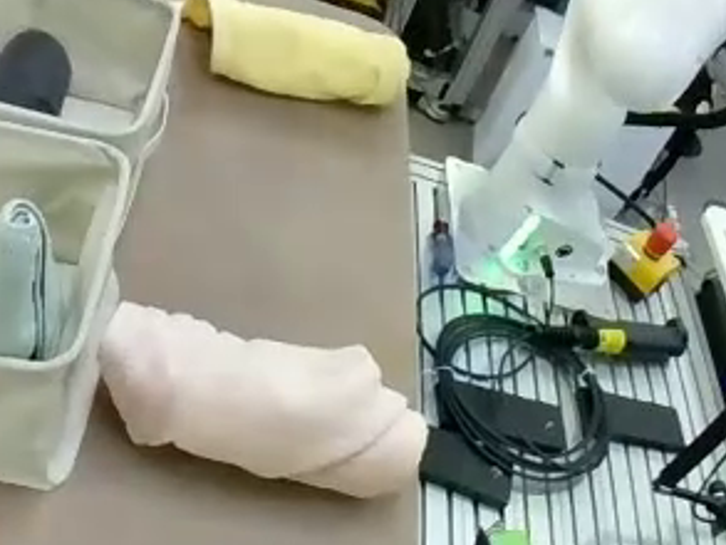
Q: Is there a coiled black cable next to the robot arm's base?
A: Yes, there is.
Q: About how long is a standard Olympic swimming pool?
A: 50 metres
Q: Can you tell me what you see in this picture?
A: A brown work surface holds rolled cloths beside pale fabric bins, with a white robot arm, a coiled black cable and a red-topped yellow button box on a slatted metal surface to the right.
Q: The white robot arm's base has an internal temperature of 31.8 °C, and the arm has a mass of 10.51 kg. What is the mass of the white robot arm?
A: 10.51 kg
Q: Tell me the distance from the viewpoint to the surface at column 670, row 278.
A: 123.6 cm.
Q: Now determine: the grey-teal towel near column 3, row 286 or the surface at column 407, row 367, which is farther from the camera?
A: The surface at column 407, row 367.
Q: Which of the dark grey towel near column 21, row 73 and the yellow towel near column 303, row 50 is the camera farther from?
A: The yellow towel.
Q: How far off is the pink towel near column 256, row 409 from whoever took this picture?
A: 59.1 cm.
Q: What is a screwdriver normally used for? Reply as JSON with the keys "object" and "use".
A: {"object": "screwdriver", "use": "turning screws to tighten or loosen them"}
